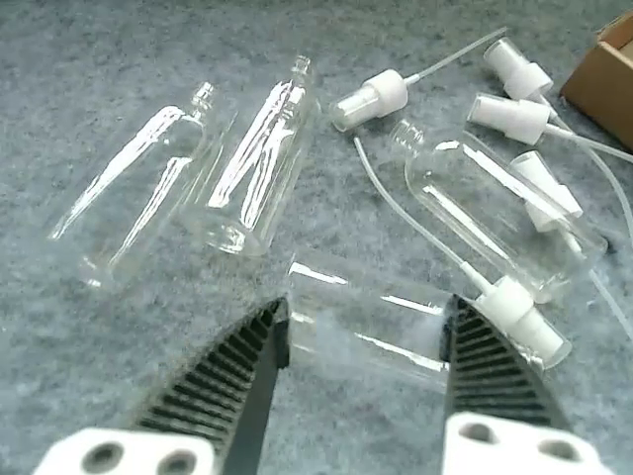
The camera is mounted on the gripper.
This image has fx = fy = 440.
Whats the length of the bottle at pixel <238, 198>
(1) 9.2 centimeters (2) 5.6 centimeters
1

camera to the cardboard box at pixel <598, 88> distance pls
(1) 56.4 centimeters (2) 6.0 centimeters (3) 12.7 centimeters (4) 26.7 centimeters
4

Need depth of the bottle at pixel <238, 198> from the camera.
(1) 30.1 centimeters (2) 20.2 centimeters (3) 44.9 centimeters (4) 66.9 centimeters
2

